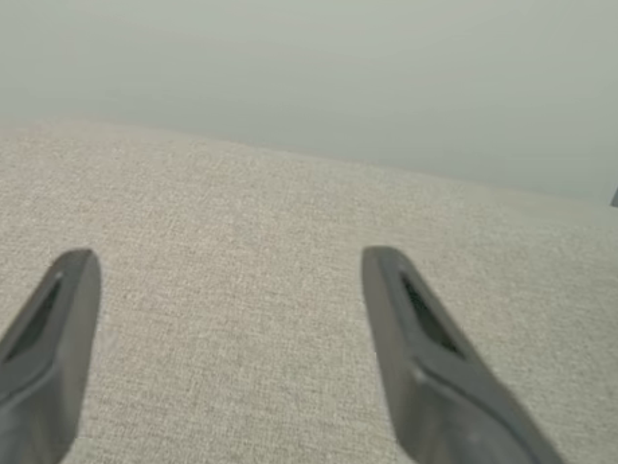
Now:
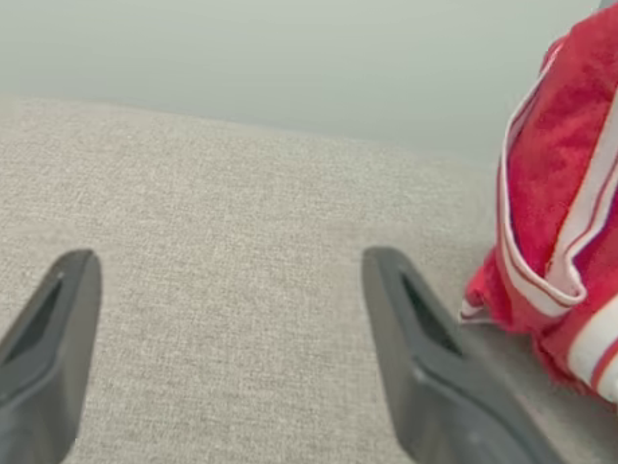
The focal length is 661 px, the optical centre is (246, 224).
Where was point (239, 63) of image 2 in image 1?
[311, 96]
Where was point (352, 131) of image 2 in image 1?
[420, 165]
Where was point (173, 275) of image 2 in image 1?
[266, 304]
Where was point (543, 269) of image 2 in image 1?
moved
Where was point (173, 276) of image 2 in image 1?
[266, 305]
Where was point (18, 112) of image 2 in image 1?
[108, 139]
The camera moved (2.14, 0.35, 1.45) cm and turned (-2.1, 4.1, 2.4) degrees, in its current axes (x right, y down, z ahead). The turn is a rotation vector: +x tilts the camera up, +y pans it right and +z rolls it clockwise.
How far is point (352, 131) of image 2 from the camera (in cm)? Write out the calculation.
In image 1: (420, 165)
Lens distortion: small
With the camera's turn undone = (420, 165) rotated by (2.1, -4.1, -2.4) degrees = (368, 135)
Shift in x = 368 − 352 = 16 px
Pixels from centre = 368 − 246 = 122 px
Depth = (focal length × move right − pixels from centre × move ahead) ÷ shift = (661 × 2.14 − 122 × 1.45) ÷ 16 = (1414.54 − 176.9) ÷ 16 = 1237.64 ÷ 16 = 77.4 cm
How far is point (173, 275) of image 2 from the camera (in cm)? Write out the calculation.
In image 1: (266, 304)
Lens distortion: small
With the camera's turn undone = (266, 304) rotated by (2.1, -4.1, -2.4) degrees = (222, 280)
Shift in x = 222 − 173 = 49 px
Pixels from centre = 222 − 246 = -24 px
Depth = (focal length × move right − pixels from centre × move ahead) ÷ shift = (661 × 2.14 − (-24) × 1.45) ÷ 49 = (1414.54 − (-34.8)) ÷ 49 = 1449.34 ÷ 49 = 29.6 cm
